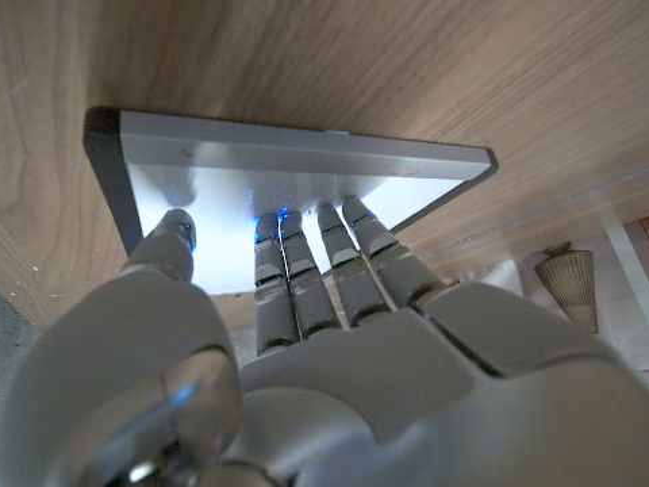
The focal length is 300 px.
I need to know if the point at (434, 225) is closer than 200mm to the camera. (Y/N) N
Q: distance between the point at (271, 99) and the point at (434, 225)? In millimeters, please. Digits only. 240
Give me the range from the camera to the point at (271, 99). In millimeters, please. Digits only. 122
What distance is the point at (576, 240) from the camera at? In millimeters, please. Digits only. 561
Give the depth of the point at (198, 30) relative to the camera. In millimeters, please. Digits only. 91
Work out whether the point at (4, 342) or the point at (483, 261) is the more distant one. point at (4, 342)
